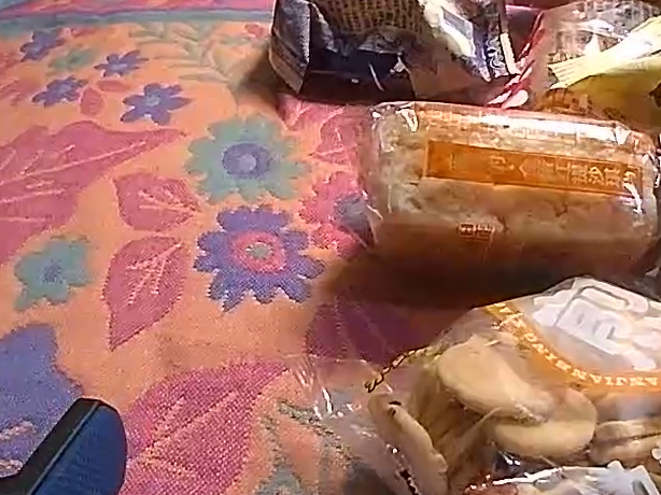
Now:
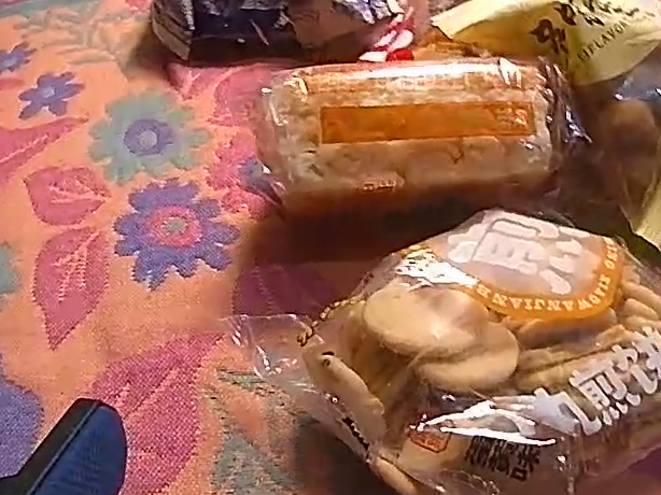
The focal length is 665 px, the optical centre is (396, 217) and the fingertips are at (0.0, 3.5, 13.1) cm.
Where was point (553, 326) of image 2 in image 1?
[634, 400]
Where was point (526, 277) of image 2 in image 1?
[609, 356]
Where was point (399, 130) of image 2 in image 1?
[506, 176]
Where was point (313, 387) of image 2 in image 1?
[374, 436]
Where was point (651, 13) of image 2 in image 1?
out of view
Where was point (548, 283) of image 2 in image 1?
[631, 362]
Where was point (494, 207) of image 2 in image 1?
[587, 275]
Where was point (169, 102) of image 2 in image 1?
[274, 131]
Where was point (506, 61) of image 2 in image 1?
[620, 124]
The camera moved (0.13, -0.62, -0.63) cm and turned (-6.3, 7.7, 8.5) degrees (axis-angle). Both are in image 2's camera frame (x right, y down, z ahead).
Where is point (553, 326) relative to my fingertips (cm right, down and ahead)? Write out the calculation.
Same point in image 1: (634, 400)
Lens distortion: too large to triangulate
Depth ≈ 13.5 cm
Right of the camera = (x - centre x) × depth / focal length = (553 - 396) × 13.5 / 665 = 3.2 cm
Down from the camera = (y - centre y) × depth / focal length = (326 - 217) × 13.5 / 665 = 2.2 cm
From the fingertips = (right, down, depth) - fingertips = (3.2, 2.2, 13.5) - (0.0, 3.5, 13.1) = (3.2, -1.3, 0.4) cm
Between the fingers? maybe
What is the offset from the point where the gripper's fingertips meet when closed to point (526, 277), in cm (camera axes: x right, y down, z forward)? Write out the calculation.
Same point in image 1: (609, 356)
Lens distortion: too large to triangulate
Depth ≈ 14.3 cm
Right of the camera = (x - centre x) × depth / focal length = (526 - 396) × 14.3 / 665 = 2.8 cm
Down from the camera = (y - centre y) × depth / focal length = (277 - 217) × 14.3 / 665 = 1.3 cm
From the fingertips = (right, down, depth) - fingertips = (2.8, 1.3, 14.3) - (0.0, 3.5, 13.1) = (2.8, -2.2, 1.2) cm
Between the fingers? no
